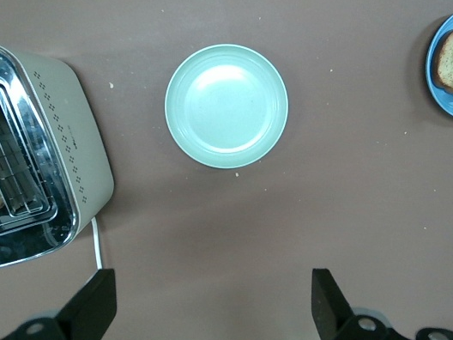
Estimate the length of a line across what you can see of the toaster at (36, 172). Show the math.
True span ≈ 24.5 cm
Edges: (36, 55), (36, 257)
Span in the image = 257 − 55 = 202 px
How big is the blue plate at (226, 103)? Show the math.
True span ≈ 19.7 cm
Edges: (226, 45), (226, 167)
Span in the image = 167 − 45 = 122 px
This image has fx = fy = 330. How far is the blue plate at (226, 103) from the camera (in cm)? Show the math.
Distance = focal length × true span ÷ span in the image = 330 × 19.7 ÷ 122 = 53.3 cm
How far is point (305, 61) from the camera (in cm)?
55.8
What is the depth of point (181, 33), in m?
0.532
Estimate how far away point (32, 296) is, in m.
0.576
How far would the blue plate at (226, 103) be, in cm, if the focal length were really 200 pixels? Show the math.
Distance = focal length × true span ÷ span in the image = 200 × 19.7 ÷ 122 = 32.3 cm
